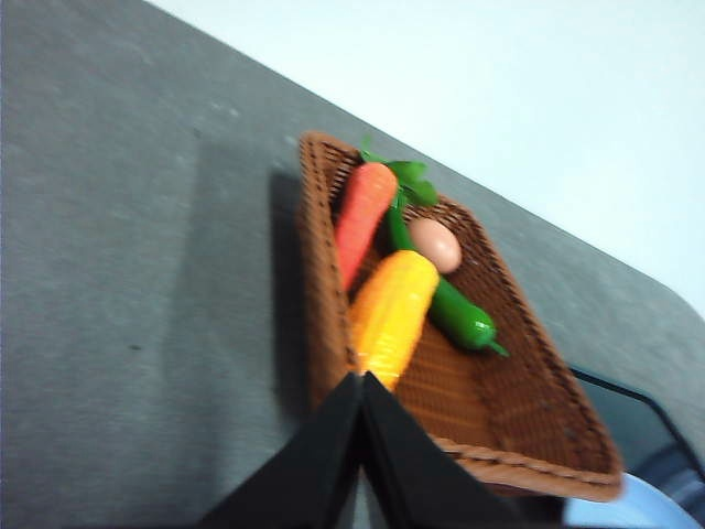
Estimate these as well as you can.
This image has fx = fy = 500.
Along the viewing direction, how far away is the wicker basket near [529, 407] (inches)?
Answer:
13.2 inches
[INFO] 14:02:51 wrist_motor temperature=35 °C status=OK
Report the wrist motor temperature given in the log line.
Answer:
35 °C
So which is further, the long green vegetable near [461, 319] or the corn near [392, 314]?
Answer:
The long green vegetable
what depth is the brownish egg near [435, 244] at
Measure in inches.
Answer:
17.1 inches
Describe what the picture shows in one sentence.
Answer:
A brown woven basket holding a red carrot-like item, a yellow item, a long green vegetable and an egg sits on a dark grey surface, with dark gripper fingers in front of it.
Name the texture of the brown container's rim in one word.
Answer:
Woven
